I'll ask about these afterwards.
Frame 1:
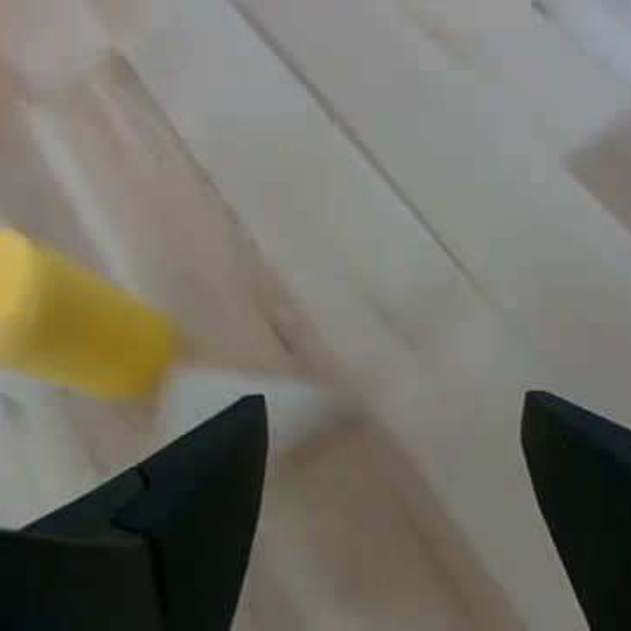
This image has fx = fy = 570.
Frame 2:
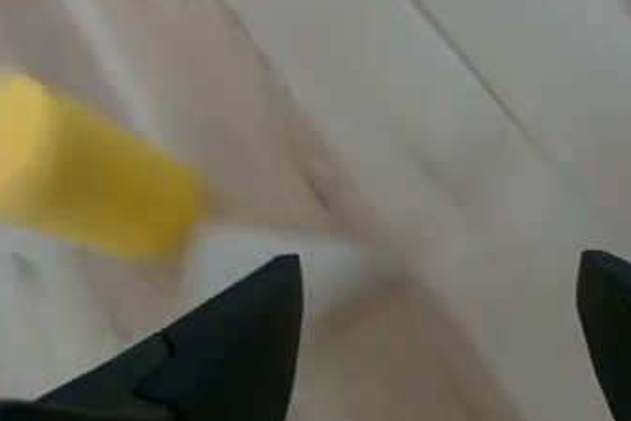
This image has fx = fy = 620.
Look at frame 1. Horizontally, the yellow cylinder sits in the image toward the left.
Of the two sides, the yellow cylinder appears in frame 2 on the left.
